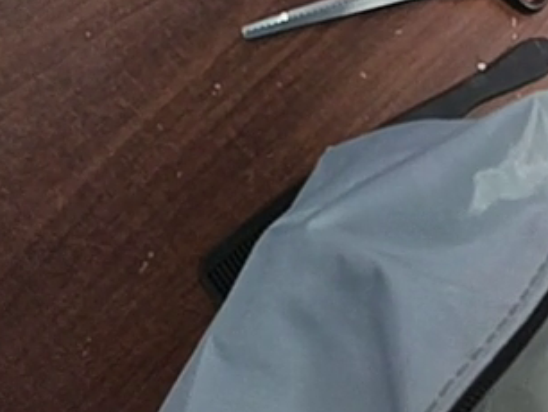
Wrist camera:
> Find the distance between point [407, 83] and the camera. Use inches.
~9.0 in.
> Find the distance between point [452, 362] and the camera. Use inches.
~3.5 in.
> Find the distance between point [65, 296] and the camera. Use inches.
~7.4 in.
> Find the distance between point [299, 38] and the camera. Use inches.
~8.9 in.
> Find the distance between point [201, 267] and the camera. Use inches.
~7.8 in.
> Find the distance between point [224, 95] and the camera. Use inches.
~8.4 in.
